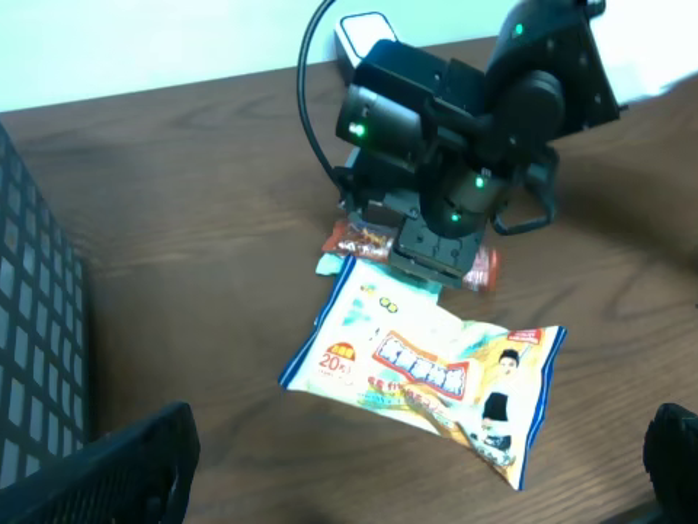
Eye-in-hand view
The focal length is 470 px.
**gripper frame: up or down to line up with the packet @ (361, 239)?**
In gripper coordinates, the vertical direction toward the packet @ (361, 239) is down.

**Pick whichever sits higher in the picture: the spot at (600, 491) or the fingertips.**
In the picture, the fingertips appear higher than the spot at (600, 491).

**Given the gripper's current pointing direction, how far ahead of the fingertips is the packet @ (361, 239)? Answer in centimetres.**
Roughly 37.3 centimetres.

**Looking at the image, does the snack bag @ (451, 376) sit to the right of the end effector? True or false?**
true

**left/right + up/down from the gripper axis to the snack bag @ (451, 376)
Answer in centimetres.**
Move 2.8 centimetres to the right and 18.8 centimetres down.

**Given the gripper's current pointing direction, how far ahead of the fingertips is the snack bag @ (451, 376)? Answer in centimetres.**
Roughly 24.4 centimetres ahead of the tips.

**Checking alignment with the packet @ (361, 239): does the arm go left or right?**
It's left for the packet @ (361, 239).

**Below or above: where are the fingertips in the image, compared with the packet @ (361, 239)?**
The fingertips appear below the packet @ (361, 239) in the image.

